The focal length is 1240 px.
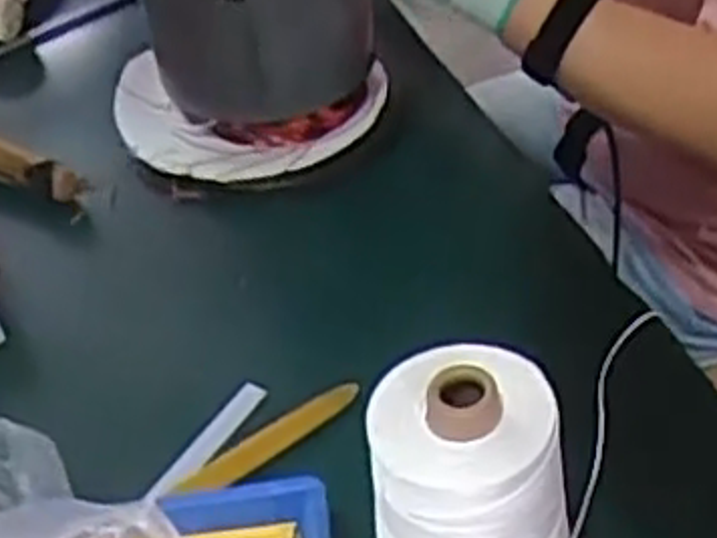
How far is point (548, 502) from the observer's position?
1.688 feet

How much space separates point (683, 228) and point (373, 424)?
59.4 cm

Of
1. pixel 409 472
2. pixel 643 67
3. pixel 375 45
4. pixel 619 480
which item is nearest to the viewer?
pixel 409 472

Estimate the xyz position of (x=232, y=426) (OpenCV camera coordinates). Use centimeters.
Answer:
(-7.3, 9.2, 73.9)

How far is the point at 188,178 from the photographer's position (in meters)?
0.889

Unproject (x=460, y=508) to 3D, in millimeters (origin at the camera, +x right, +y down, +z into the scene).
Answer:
(40, 95, 490)

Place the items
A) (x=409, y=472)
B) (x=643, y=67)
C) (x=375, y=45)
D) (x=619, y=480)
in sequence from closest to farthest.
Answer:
(x=409, y=472), (x=619, y=480), (x=643, y=67), (x=375, y=45)

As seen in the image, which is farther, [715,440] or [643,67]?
[643,67]

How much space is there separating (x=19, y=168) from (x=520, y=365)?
50.9 centimetres

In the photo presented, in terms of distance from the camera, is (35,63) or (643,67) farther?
(35,63)

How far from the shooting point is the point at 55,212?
2.952 feet

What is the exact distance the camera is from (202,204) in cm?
86.8

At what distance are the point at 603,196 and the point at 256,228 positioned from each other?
1.244 feet

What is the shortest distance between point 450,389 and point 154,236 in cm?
40.7

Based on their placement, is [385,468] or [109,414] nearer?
[385,468]

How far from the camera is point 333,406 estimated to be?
733 mm

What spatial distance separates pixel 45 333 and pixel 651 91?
0.429m

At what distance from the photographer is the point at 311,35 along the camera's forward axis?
0.881 m

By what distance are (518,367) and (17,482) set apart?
279mm

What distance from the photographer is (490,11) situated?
0.817 metres

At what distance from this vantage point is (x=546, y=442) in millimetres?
495

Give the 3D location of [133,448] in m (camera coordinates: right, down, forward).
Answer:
(-0.138, 0.111, 0.785)

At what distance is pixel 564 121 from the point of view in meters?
1.125
